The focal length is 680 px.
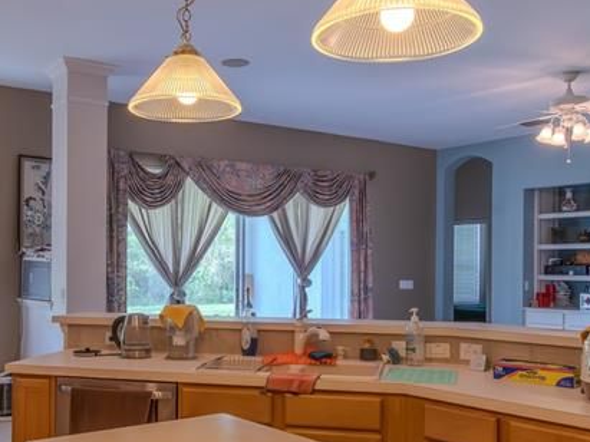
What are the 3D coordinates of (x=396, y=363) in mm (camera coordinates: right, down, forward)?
(485, 708, 3377)

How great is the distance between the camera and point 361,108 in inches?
256

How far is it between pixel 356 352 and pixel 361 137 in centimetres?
471

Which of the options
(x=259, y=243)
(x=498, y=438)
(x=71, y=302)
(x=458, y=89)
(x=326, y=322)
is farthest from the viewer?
(x=259, y=243)

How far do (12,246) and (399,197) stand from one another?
4640mm

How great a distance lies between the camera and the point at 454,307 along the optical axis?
28.6 feet

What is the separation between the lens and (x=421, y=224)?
28.2ft

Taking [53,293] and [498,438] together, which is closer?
[498,438]

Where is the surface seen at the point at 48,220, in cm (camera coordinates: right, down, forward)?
(-215, 0, 566)

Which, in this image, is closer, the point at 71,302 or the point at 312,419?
the point at 312,419

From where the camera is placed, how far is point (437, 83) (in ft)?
18.6

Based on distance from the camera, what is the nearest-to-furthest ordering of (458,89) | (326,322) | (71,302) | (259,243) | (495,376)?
1. (495,376)
2. (326,322)
3. (71,302)
4. (458,89)
5. (259,243)

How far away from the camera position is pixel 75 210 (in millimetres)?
4778

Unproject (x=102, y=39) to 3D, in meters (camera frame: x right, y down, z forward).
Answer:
(-1.28, -1.19, 4.40)

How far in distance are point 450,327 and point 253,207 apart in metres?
3.74

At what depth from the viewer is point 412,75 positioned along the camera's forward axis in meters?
5.40

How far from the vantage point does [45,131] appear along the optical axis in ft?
18.8

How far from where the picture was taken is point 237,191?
6845 mm

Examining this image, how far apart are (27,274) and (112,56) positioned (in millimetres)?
1959

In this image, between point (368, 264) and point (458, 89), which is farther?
point (368, 264)

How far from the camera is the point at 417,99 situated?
20.3 feet

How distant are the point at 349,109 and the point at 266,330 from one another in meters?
3.44

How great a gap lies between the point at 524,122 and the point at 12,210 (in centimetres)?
496
